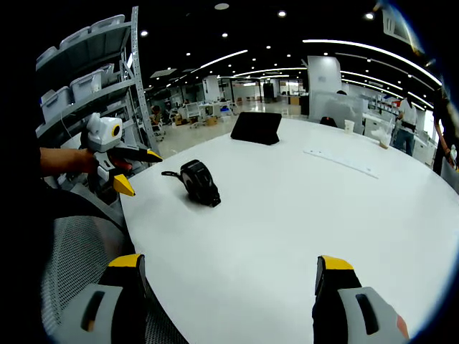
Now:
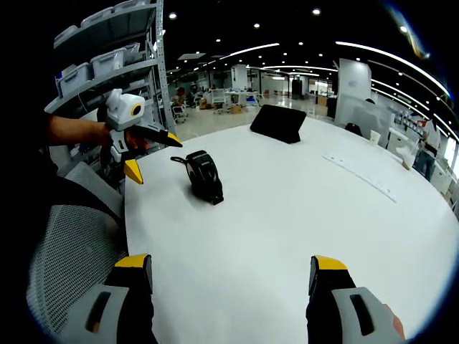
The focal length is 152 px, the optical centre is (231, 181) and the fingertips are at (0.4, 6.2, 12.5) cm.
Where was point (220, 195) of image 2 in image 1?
[217, 198]
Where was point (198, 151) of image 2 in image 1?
[191, 161]
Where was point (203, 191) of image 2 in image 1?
[201, 196]
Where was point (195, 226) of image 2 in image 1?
[195, 230]
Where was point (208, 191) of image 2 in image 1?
[205, 196]
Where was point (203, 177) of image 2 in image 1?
[200, 182]
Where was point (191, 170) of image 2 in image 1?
[188, 178]
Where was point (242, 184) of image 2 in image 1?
[235, 186]
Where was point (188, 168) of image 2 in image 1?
[184, 177]
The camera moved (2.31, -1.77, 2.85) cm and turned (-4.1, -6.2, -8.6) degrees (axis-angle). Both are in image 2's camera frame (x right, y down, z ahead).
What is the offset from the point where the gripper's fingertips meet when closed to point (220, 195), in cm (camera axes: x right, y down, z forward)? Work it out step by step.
In image 1: (217, 198)
Lens distortion: small
Corrected for the turn = (217, 198) rotated by (4.1, 6.2, 8.6) degrees = (232, 186)
Shift in x = 232 − 220 = 12 px
Pixels from centre = 232 − 231 = 1 px
Depth = (focal length × move right − pixels from centre × move ahead) / shift = (152 × 2.31 − 1 × 2.85) / 12 = (351.12 − 2.85) / 12 = 348.27 / 12 = 29.0 cm
Right of the camera = (x − centre x) × depth / focal length = (220 − 231) × 29.0 / 152 = -2.1 cm
Down from the camera = (y − centre y) × depth / focal length = (195 − 181) × 29.0 / 152 = 2.7 cm
From the fingertips = (right, down, depth) − fingertips = (-2.1, 2.7, 29.0) − (0.4, 6.2, 12.5) = (-2.5, -3.5, 16.5) cm
Is that point where the fingertips would close? no
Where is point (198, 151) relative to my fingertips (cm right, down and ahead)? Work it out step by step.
In image 1: (191, 161)
Lens distortion: small
Corrected for the turn = (191, 161) rotated by (4.1, 6.2, 8.6) degrees = (212, 146)
Shift in x = 212 − 198 = 14 px
Pixels from centre = 212 − 231 = -19 px
Depth = (focal length × move right − pixels from centre × move ahead) / shift = (152 × 2.31 − (-19) × 2.85) / 14 = (351.12 − (-54.15)) / 14 = 405.27 / 14 = 28.9 cm
Right of the camera ≈ -6.5 cm
Down from the camera ≈ -5.9 cm
From the fingertips = (right, down, depth) − fingertips = (-6.5, -5.9, 28.9) − (0.4, 6.2, 12.5) = (-6.9, -12.1, 16.4) cm
Is that point where the fingertips would close? no
